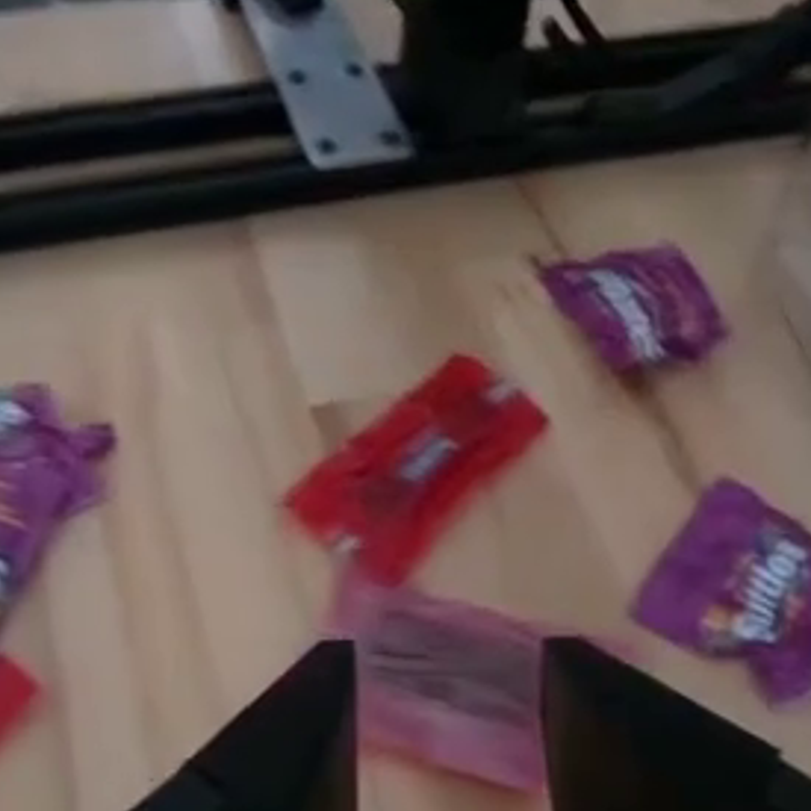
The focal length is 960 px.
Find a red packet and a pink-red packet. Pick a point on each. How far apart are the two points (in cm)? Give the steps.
Red packet: at (378, 499), depth ≈ 36.7 cm
Pink-red packet: at (443, 656), depth ≈ 33.8 cm
Difference across the image ≈ 6.0 cm
Depth difference = 36.7 − 33.8 = 2.9 cm
Distance = √(difference across the image² + depth difference²) = √(6.0² + 2.9²) = 6.7 cm
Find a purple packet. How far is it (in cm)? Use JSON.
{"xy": [759, 594], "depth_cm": 35.9}
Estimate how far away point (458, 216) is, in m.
0.459
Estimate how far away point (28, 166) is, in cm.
44.3
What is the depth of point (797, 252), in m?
0.454
